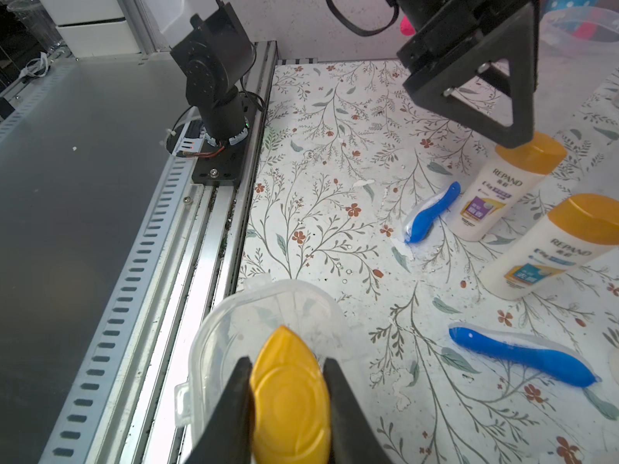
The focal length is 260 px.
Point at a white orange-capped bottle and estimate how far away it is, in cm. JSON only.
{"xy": [591, 223], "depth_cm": 16.9}
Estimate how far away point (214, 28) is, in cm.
28.2
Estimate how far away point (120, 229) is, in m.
0.339
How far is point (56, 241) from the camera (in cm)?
33.7
